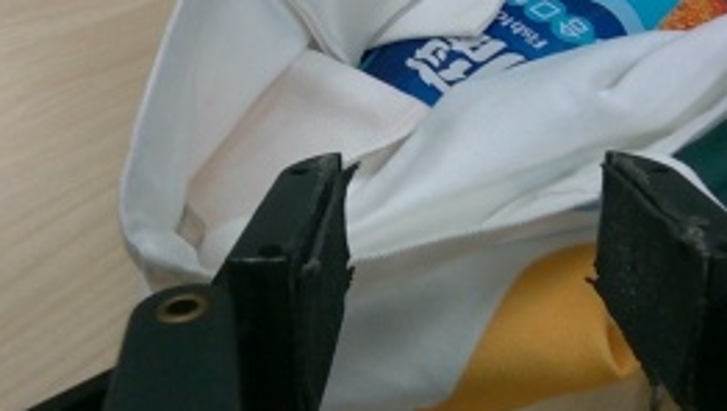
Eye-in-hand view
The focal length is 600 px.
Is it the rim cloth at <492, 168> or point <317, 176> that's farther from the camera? The rim cloth at <492, 168>.
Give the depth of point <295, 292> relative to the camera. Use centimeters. 7.4 centimeters.
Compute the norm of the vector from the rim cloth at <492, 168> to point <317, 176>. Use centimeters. 8.7 centimeters.
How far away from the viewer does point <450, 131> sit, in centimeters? 17.8 centimeters.
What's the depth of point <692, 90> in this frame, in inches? 7.2 inches.
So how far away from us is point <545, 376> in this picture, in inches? 6.4 inches.
